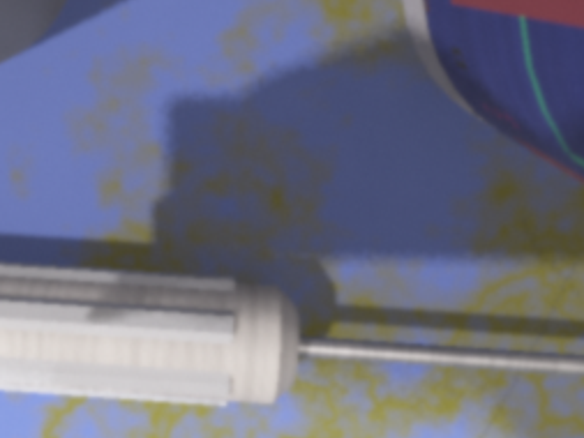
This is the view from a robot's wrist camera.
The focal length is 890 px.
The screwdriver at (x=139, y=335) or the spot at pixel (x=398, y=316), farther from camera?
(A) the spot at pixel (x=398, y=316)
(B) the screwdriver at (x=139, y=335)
A
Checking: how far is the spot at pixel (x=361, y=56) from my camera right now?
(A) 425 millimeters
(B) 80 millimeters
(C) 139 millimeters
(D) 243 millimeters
C
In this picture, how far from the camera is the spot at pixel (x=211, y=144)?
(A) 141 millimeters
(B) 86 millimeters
A
